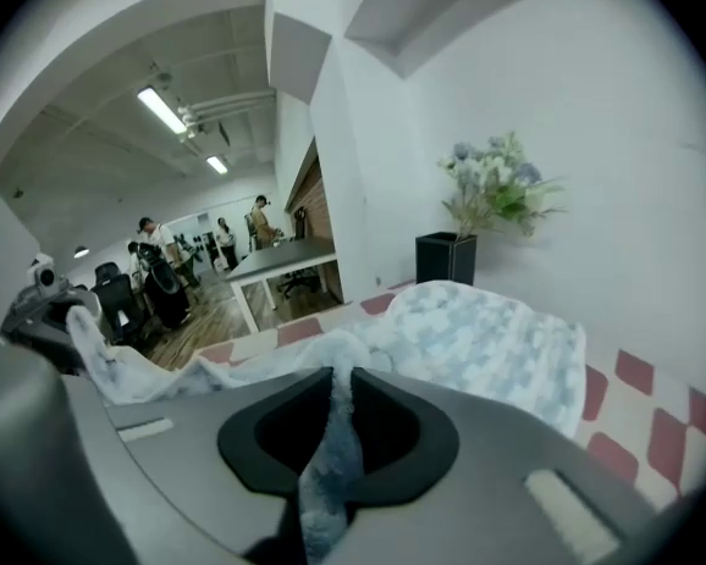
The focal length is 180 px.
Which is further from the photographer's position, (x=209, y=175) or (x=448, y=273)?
(x=209, y=175)

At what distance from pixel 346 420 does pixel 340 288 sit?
1.73m

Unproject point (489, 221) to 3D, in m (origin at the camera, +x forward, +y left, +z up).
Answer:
(0.273, -0.238, 0.104)

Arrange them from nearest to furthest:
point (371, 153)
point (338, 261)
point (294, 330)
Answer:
1. point (294, 330)
2. point (371, 153)
3. point (338, 261)

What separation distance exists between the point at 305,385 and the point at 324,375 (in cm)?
1.4

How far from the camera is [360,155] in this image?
0.41 m

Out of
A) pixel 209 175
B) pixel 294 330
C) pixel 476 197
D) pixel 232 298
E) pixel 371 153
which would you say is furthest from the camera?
pixel 209 175

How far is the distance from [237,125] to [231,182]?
180.0cm

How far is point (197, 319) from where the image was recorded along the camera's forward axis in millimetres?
2245

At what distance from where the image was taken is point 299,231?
8.098ft

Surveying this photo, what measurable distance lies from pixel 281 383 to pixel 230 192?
18.200 feet

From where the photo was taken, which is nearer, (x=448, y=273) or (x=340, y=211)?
(x=448, y=273)

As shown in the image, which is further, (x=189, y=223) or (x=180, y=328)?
(x=189, y=223)

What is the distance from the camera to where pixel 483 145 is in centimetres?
28.4

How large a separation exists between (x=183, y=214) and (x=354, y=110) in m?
5.72

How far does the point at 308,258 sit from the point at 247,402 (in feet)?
3.58

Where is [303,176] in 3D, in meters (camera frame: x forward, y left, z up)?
(1.725, 0.510, 1.119)

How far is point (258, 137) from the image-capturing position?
3.06 m

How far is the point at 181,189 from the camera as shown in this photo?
133.96 inches

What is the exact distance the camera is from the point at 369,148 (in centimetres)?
40.5

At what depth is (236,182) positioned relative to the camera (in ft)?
12.85

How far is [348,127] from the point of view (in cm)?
39.6

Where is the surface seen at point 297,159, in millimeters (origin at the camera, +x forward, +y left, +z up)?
(1415, 486, 1108)
